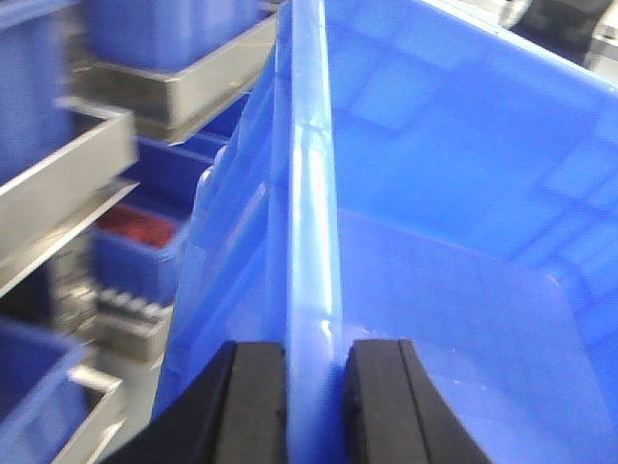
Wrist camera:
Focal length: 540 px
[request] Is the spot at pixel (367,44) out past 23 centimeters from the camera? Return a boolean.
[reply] True
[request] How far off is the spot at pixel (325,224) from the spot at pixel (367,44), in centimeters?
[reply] Close to 19 centimeters.
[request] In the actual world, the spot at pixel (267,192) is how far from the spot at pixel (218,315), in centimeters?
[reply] About 6 centimeters, straight-line.
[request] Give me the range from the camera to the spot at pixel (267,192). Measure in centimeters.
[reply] Estimated at 18 centimeters.
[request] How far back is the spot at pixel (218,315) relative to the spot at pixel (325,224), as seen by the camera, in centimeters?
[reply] It's 7 centimeters farther away.
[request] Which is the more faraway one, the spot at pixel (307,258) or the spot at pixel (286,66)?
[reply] That would be the spot at pixel (286,66).
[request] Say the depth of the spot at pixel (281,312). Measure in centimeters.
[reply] The depth is 13 centimeters.
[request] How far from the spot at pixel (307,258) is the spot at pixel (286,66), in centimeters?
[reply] That's roughly 11 centimeters.
